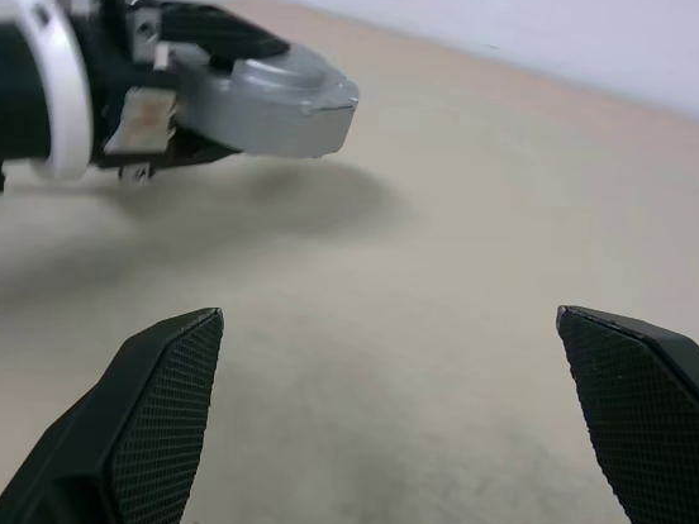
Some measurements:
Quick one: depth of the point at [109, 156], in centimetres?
17.7
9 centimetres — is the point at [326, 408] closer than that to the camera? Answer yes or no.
no
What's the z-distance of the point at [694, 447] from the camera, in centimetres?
6.6
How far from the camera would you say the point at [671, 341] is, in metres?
0.077
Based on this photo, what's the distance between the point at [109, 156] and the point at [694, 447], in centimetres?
18.3
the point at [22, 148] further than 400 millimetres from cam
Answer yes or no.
no
